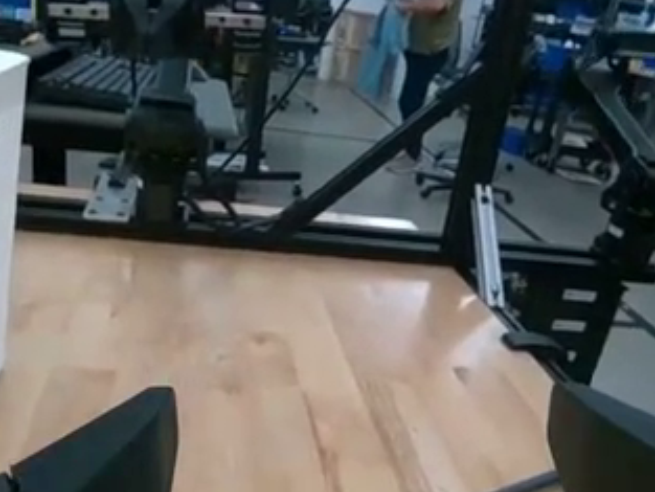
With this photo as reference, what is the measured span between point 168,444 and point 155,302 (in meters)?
0.547

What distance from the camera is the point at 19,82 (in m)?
0.409

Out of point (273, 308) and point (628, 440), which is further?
point (273, 308)

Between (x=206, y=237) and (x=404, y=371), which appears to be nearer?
(x=404, y=371)

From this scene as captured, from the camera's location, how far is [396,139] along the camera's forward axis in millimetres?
808

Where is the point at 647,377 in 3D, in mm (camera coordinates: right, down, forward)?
(1315, 545, 2810)

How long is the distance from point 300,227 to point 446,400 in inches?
13.49

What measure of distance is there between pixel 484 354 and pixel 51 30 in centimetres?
47.4

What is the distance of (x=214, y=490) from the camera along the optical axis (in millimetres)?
401

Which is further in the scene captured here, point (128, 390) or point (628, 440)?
point (128, 390)

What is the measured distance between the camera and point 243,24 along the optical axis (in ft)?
1.881

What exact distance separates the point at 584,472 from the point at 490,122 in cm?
74.3

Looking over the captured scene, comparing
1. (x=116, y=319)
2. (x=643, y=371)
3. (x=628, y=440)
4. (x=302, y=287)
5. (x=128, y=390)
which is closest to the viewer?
(x=628, y=440)

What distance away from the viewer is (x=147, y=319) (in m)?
0.596

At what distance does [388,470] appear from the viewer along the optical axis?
1.475 ft

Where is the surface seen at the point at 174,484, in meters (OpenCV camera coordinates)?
(-0.094, 0.146, 0.401)

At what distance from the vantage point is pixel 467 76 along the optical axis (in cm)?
79.2

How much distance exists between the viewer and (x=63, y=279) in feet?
2.113

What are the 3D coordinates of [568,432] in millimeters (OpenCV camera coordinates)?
(36, 28, 101)

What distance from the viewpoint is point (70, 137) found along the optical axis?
106.4 cm

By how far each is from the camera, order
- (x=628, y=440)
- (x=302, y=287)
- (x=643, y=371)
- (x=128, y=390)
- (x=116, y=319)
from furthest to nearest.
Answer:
(x=643, y=371), (x=302, y=287), (x=116, y=319), (x=128, y=390), (x=628, y=440)

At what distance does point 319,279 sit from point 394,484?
0.338 metres

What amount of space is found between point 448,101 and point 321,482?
1.678 feet
